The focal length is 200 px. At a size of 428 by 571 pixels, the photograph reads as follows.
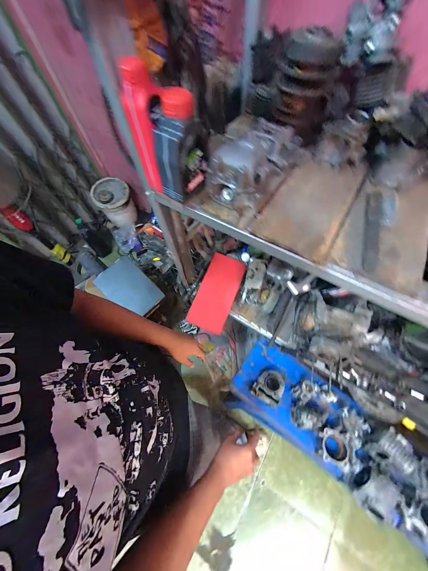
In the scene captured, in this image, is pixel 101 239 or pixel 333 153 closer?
pixel 333 153

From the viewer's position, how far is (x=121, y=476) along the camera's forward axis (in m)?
0.24

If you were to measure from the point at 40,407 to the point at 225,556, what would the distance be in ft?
4.49

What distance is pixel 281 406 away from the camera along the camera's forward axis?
33.27 inches

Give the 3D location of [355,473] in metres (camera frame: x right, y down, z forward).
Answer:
(0.466, 0.620, 0.675)

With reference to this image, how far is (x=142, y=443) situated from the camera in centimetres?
29.6

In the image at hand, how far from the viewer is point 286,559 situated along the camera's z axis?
0.93 meters

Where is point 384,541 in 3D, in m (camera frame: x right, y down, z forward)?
(0.784, 1.176, 0.941)

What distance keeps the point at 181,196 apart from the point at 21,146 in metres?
1.53

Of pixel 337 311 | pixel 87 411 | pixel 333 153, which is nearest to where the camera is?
pixel 87 411

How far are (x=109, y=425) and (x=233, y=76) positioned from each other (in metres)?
1.02

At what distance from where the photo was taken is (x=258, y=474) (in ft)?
3.55

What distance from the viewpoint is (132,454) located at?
0.924 feet

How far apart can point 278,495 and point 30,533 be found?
1.33 m

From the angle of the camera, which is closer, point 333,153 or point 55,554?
point 55,554

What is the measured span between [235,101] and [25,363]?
100.2 cm

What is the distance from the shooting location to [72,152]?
4.947 feet

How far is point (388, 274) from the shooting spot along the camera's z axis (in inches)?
15.49

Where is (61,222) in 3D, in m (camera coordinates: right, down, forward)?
(-1.265, -0.518, 1.700)

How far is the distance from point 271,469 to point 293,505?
0.16m

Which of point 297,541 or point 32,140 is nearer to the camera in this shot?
point 297,541

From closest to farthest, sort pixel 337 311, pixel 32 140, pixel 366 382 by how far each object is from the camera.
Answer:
pixel 337 311 < pixel 366 382 < pixel 32 140

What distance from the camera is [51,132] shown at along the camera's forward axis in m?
1.38
